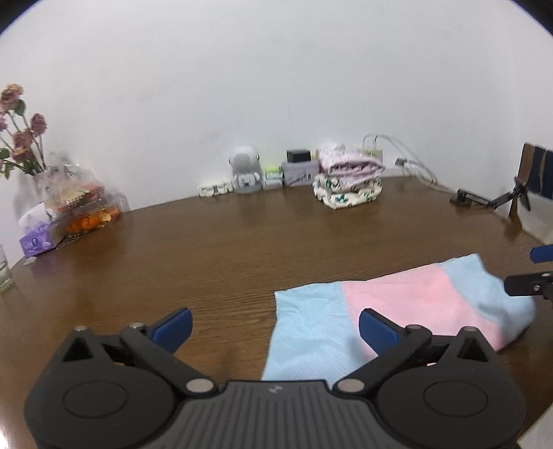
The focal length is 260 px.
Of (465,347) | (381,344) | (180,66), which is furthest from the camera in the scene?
(180,66)

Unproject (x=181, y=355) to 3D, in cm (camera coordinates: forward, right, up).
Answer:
(22.6, -9.1, -10.5)

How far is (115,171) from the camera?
642mm

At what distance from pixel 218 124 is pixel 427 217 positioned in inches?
22.18

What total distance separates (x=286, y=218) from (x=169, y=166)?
0.406m

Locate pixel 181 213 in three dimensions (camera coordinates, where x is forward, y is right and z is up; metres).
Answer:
(0.609, -0.229, 0.081)

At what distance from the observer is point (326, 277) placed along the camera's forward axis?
1.030ft

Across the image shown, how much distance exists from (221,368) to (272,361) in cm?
4.6

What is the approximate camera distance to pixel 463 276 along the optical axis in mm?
264

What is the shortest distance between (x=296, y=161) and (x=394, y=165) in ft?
1.021

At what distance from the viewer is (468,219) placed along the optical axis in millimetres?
411

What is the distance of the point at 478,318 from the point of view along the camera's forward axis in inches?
7.94

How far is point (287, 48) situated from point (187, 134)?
1.216 feet

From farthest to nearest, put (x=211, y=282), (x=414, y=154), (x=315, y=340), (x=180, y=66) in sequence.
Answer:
(x=414, y=154)
(x=180, y=66)
(x=211, y=282)
(x=315, y=340)

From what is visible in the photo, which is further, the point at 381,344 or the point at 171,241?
the point at 171,241

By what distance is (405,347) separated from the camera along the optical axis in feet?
0.254

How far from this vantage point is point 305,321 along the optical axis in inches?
9.65

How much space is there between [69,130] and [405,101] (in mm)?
1037

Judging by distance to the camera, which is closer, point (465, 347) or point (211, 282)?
point (465, 347)

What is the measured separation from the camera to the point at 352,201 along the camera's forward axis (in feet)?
1.737

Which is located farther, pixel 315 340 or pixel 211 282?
pixel 211 282

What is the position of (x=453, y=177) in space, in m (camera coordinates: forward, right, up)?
(0.757, 0.633, 0.247)

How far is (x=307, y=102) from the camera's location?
25.56 inches
